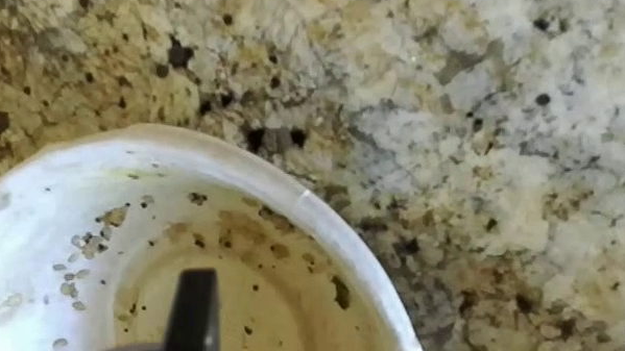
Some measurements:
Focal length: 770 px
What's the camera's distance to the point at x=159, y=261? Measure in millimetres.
335 mm
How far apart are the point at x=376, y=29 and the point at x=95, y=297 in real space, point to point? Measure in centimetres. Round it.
17 cm
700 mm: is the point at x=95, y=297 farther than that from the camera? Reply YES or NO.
NO
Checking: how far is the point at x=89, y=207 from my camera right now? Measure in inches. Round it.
12 in
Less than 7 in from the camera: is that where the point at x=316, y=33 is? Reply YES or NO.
NO
